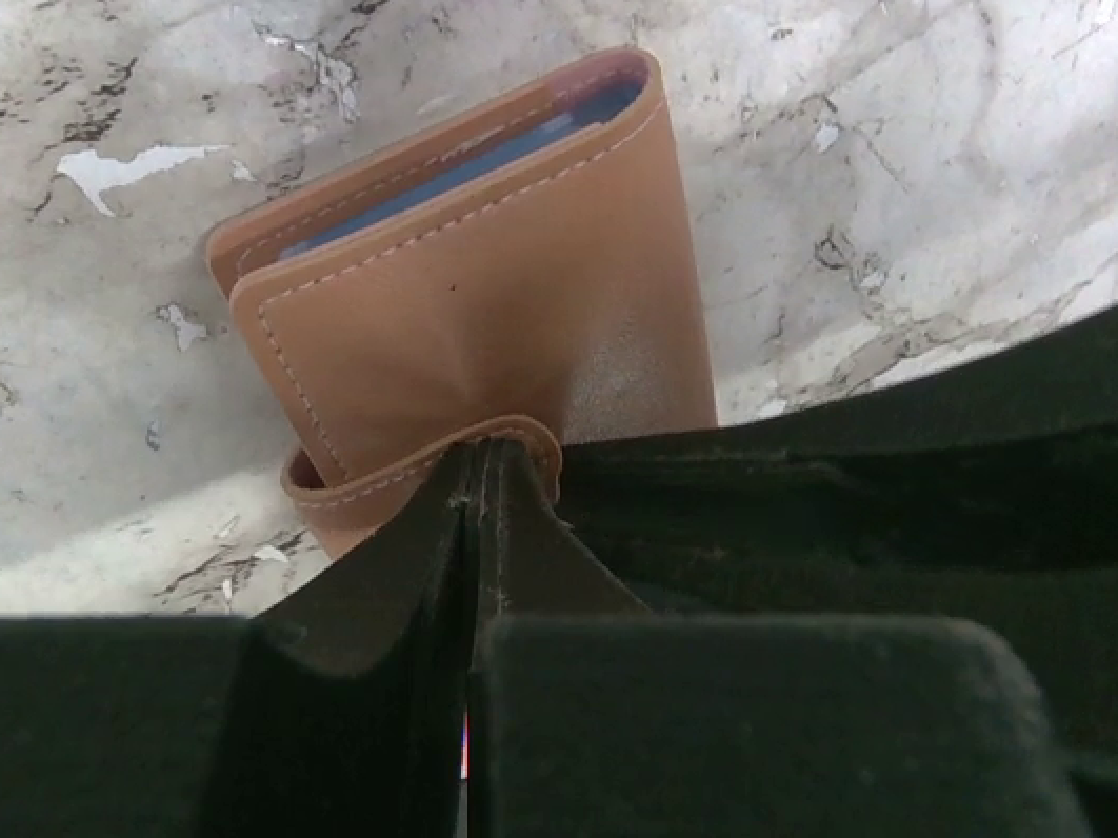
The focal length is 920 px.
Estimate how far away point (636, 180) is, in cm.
14.0
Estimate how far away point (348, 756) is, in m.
0.05
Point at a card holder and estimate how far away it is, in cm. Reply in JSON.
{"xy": [487, 278], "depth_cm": 13.6}
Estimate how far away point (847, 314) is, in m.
0.21
